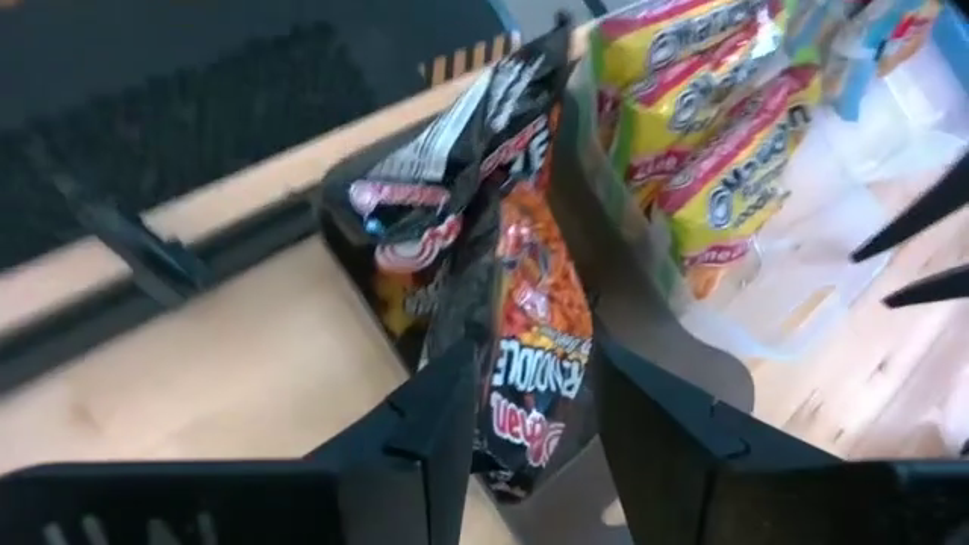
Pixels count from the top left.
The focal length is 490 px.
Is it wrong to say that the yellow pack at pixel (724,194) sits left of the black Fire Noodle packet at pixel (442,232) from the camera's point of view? yes
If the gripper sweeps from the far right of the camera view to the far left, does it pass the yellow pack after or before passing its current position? before
